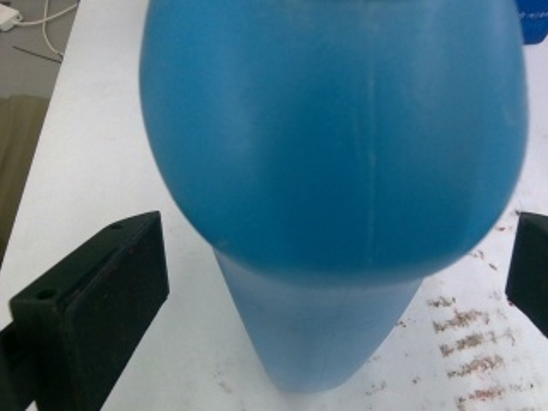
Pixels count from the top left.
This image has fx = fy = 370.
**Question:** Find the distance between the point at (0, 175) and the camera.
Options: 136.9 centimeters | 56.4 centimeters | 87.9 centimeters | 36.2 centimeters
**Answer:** 36.2 centimeters

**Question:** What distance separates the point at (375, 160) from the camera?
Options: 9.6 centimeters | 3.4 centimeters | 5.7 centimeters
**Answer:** 3.4 centimeters

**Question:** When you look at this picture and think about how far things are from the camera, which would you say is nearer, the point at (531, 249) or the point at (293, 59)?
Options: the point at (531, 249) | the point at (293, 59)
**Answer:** the point at (293, 59)

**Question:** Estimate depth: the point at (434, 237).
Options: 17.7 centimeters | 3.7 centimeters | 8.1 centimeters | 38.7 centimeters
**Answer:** 3.7 centimeters

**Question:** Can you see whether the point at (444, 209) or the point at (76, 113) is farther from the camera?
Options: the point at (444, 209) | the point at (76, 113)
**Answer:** the point at (76, 113)

